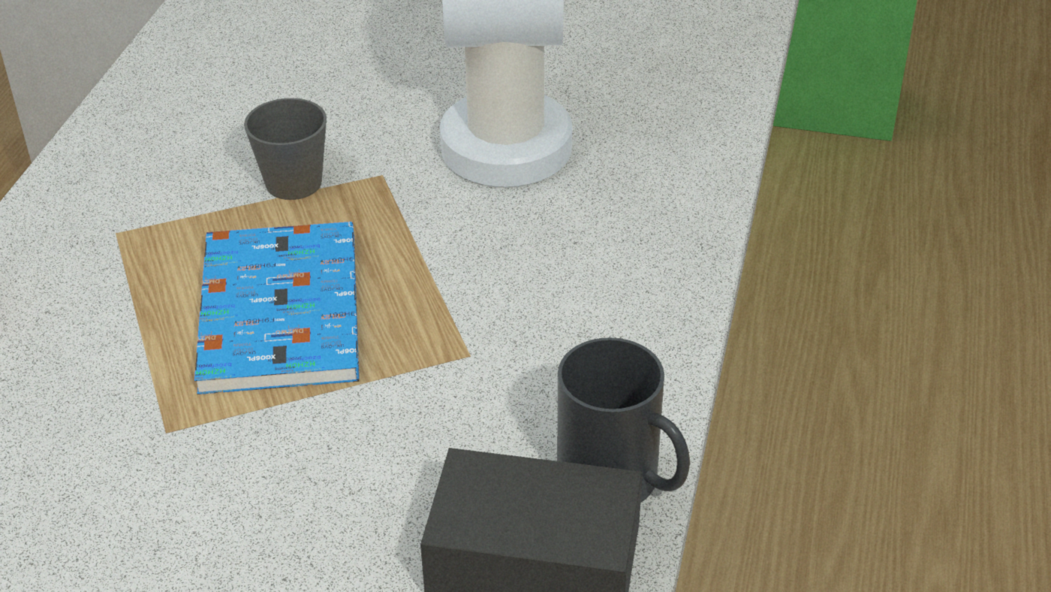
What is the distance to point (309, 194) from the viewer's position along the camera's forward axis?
152.0 centimetres

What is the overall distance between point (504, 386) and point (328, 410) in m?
0.153

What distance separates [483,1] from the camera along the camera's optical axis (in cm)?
140.7

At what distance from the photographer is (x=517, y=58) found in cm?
146.1

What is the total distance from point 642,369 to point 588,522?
0.142 metres

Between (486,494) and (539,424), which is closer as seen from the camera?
(486,494)

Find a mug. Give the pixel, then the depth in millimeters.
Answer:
[616, 430], 1146 millimeters

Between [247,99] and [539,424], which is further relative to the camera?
[247,99]

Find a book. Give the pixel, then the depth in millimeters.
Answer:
(278, 309), 1367 millimeters

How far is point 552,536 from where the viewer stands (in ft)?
3.642

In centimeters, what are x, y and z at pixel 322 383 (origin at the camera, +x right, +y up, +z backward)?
(-17.6, -7.6, -131.7)

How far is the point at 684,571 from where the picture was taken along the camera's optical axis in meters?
2.344

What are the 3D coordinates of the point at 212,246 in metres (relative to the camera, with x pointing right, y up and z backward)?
(-0.296, 0.047, -1.435)

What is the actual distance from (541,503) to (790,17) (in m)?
0.850

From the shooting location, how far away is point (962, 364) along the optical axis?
2683 mm

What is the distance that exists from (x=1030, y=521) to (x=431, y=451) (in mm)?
1470

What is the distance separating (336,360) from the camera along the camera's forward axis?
4.316ft

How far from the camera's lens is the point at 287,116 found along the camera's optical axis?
152.5 cm

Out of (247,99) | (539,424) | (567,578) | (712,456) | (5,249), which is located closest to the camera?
(567,578)
